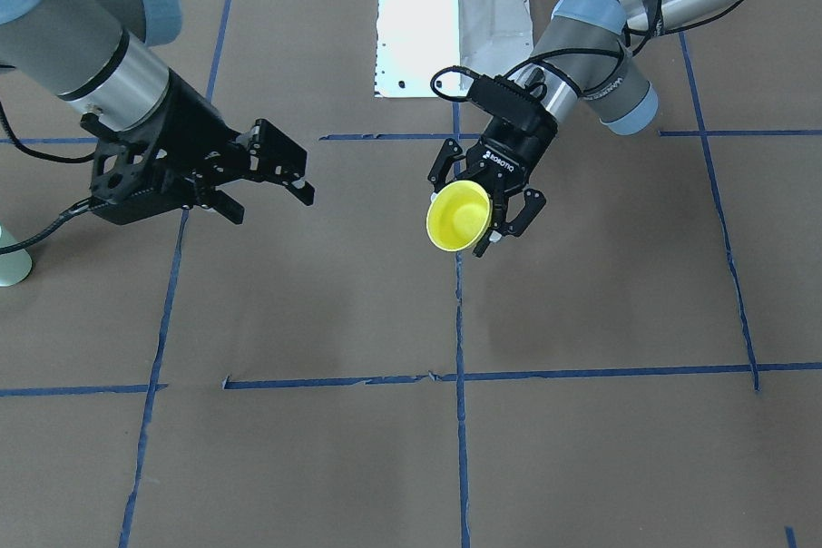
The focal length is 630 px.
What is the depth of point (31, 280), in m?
0.863
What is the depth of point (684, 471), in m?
0.798
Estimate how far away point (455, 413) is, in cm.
81.3
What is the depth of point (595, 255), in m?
0.919
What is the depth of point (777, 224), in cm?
96.0
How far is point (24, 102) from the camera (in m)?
0.982
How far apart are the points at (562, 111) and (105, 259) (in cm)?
66.9
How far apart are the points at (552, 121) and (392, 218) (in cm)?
31.3
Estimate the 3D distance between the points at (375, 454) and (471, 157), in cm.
38.7
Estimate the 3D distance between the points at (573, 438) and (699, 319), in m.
0.251
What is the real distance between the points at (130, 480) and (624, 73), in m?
0.777
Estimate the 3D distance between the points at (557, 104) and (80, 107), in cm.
45.9
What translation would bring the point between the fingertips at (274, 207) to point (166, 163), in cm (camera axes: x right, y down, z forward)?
-4.7, -1.8, -12.6
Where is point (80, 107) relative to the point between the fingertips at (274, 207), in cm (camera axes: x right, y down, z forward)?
-8.2, -4.9, -18.4
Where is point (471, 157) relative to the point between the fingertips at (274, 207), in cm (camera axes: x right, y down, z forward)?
20.5, -7.2, 8.0
